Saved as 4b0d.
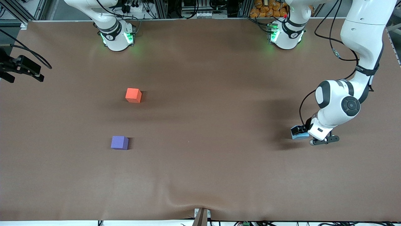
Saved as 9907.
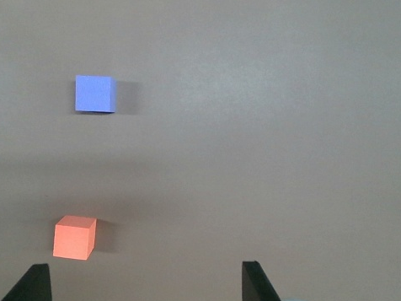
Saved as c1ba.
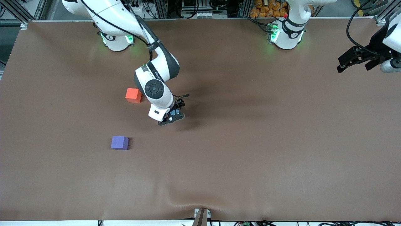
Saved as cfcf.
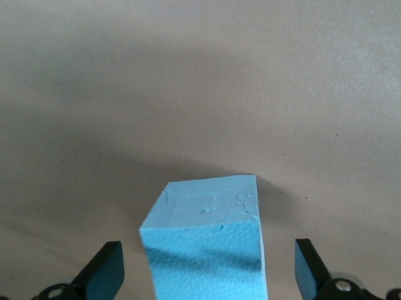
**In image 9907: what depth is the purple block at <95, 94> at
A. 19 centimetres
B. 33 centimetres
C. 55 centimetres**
C.

